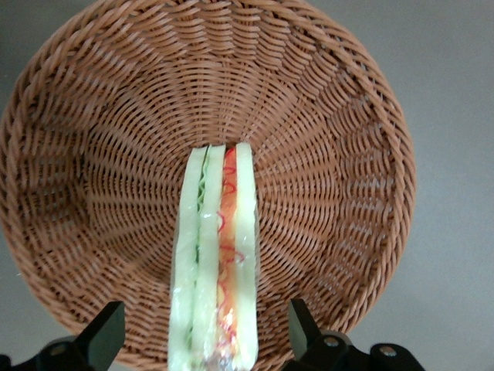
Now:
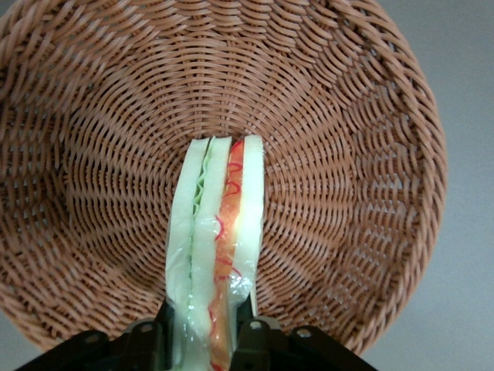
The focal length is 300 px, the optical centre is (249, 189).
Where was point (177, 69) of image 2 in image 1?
[179, 88]
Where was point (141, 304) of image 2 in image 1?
[154, 294]
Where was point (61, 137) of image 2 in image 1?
[81, 150]
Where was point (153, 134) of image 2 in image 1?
[160, 145]
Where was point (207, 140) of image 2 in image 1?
[205, 148]
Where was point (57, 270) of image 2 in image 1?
[81, 265]
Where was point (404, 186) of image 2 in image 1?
[381, 185]
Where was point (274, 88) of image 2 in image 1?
[264, 102]
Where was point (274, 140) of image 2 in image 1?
[266, 147]
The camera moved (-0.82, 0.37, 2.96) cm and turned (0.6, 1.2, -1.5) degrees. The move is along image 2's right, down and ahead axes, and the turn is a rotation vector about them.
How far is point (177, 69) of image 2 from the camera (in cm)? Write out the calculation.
Match in image 1: (179, 88)
Lens distortion: small
Corrected for the turn = (179, 88) rotated by (-0.6, -1.2, 1.5) degrees = (175, 89)
Disparity in y = 89 - 69 = 20 px
Pixels from centre = 89 - 189 = -100 px
Depth = (focal length × move down - pixels from centre × move ahead) / disparity = (300 × 0.37 - (-100) × 2.96) / 20 = (111 - (-296)) / 20 = 407 / 20 = 20.4 cm
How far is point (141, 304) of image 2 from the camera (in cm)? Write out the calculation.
Match in image 1: (154, 294)
Lens distortion: small
Corrected for the turn = (154, 294) rotated by (-0.6, -1.2, 1.5) degrees = (144, 296)
Disparity in y = 296 - 304 = -8 px, too small to triangulate
Depth ≈ 23.4 cm
